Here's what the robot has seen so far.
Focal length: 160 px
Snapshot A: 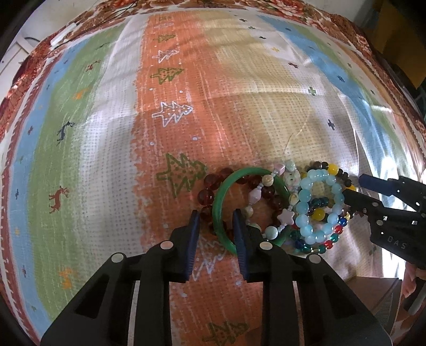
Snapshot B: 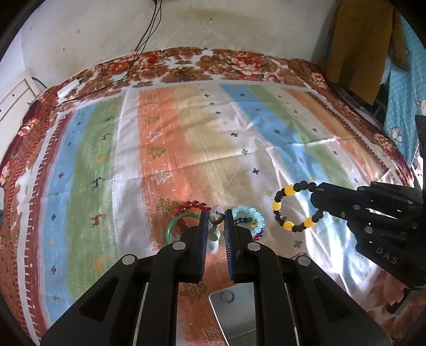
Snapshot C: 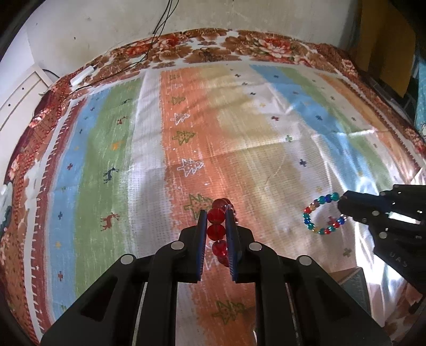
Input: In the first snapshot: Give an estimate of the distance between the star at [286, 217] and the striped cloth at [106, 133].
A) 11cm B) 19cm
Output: B
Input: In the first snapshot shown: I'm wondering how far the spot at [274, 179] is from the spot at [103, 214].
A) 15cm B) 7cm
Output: A
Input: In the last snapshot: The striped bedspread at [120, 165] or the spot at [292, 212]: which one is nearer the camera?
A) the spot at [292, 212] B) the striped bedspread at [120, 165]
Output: A
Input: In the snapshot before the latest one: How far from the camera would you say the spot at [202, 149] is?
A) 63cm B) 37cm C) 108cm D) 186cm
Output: B
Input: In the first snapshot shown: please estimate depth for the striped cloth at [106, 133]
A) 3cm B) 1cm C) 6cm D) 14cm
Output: D
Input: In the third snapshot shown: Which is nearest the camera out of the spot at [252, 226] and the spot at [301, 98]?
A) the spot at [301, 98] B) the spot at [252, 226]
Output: B
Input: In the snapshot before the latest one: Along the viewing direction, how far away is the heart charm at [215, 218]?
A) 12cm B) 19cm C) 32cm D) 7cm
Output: A
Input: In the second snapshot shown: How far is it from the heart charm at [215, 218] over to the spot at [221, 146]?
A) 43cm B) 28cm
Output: B
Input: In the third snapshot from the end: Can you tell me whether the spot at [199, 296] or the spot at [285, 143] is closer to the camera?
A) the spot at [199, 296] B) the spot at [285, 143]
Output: A
